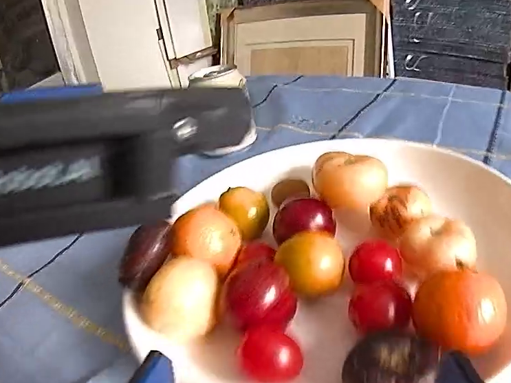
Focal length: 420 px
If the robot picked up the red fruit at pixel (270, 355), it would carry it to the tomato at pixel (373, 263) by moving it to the right in the frame.
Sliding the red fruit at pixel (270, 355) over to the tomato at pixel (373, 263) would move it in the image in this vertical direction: up.
